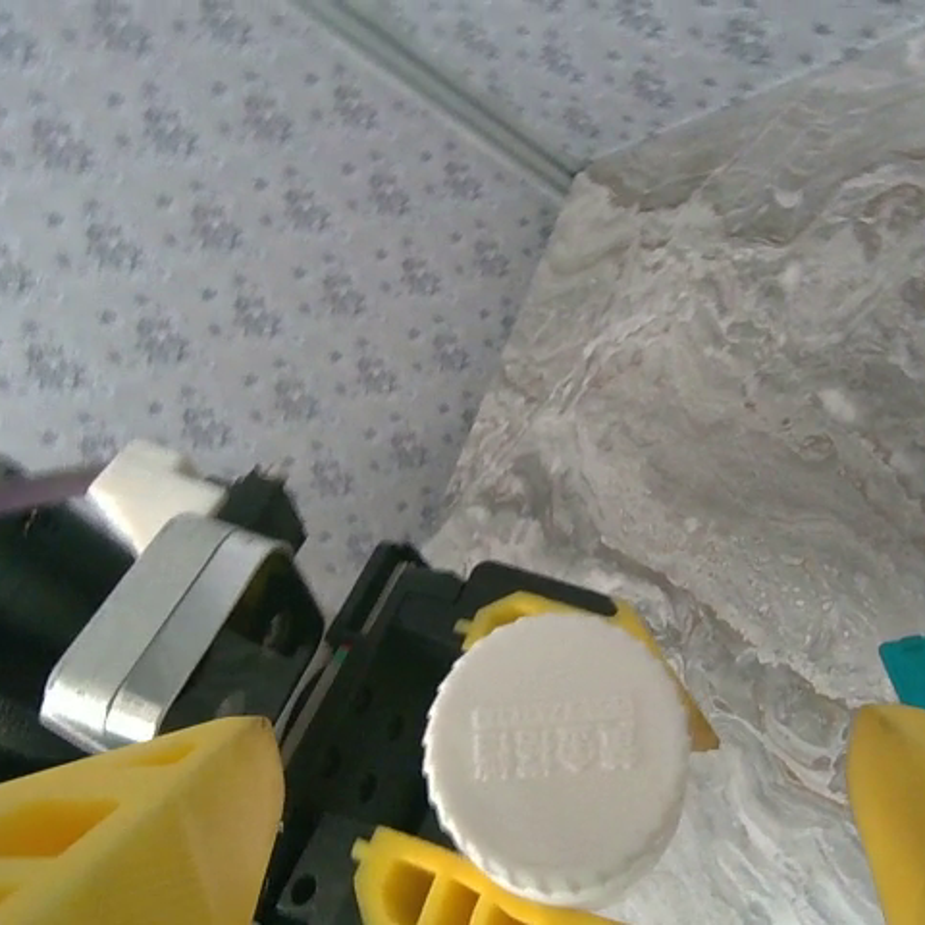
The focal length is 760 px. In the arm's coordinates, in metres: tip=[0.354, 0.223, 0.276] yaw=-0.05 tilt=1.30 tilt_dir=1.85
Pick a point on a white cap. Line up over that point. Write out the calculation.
White cap: at (559, 731)
Where the gripper would land: right of the picture
Error right in the picture ~ -0.014 m
Error up in the picture ~ 0.009 m
Picture right, in the arm's axes = (cos(yaw), sin(yaw)) = (cos(-0.05), sin(-0.05)) = (0.999, -0.050)
Picture up, in the arm's axes = (-sin(yaw), cos(yaw)) = (0.050, 0.999)
Move = error right * picture right + error up * picture up = -0.014 * (0.999, -0.050) + 0.009 * (0.050, 0.999) = (-0.014, 0.010) m
Target = tip + move = (0.354, 0.223) + (-0.014, 0.010) = (0.340, 0.233) m
Distance to move = sqrt((-0.014)**2 + 0.010**2) = 0.017 m
Lined up before the move (within 0.02 m)? 0.017 < 0.02, so yes
